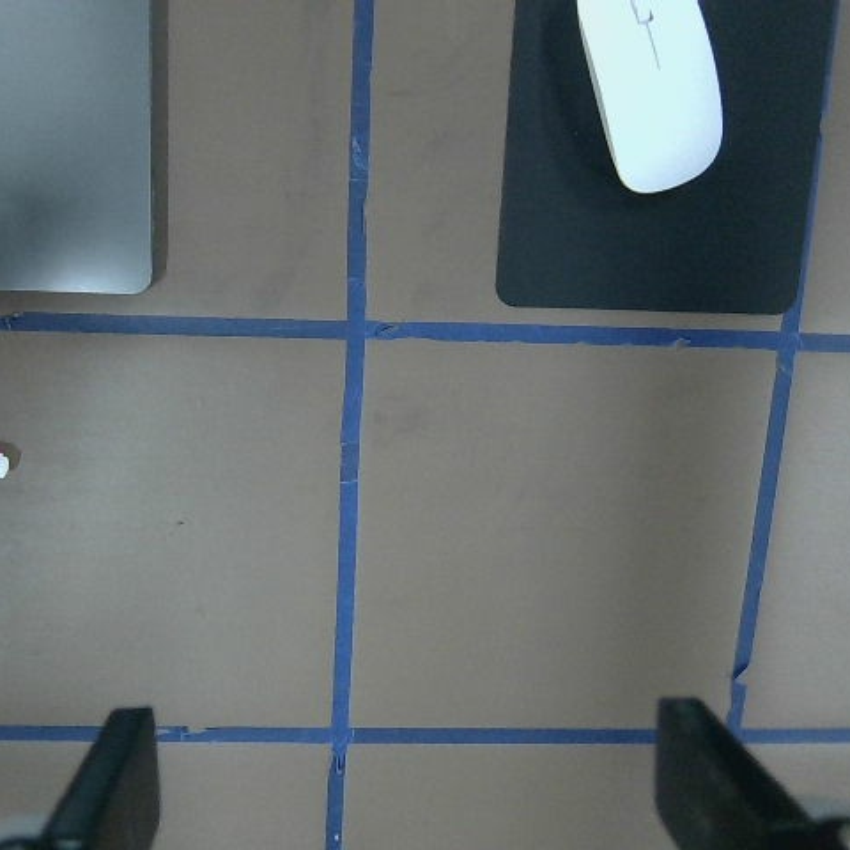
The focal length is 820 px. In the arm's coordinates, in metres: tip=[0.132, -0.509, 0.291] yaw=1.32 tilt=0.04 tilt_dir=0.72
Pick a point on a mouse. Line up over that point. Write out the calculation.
Mouse: pixel (649, 52)
Going straight down, the gripper lands at: (343, 457)
Offset right in the picture: about 0.150 m
Offset up in the picture: about 0.200 m
Picture right, in the arm's axes = (cos(yaw), sin(yaw)) = (cos(1.32), sin(1.32)) = (0.248, 0.969)
Picture up, in the arm's axes = (-sin(yaw), cos(yaw)) = (-0.969, 0.248)
Move = offset right * picture right + offset up * picture up = 0.150 * (0.248, 0.969) + 0.200 * (-0.969, 0.248) = (-0.157, 0.195) m
New position = tip + move = (0.132, -0.509) + (-0.157, 0.195) = (-0.025, -0.314) m
Distance to move = sqrt((-0.157)^2 + 0.195^2) = 0.250 m
Lined up already (within 0.02 m)? 0.250 >= 0.02, so no
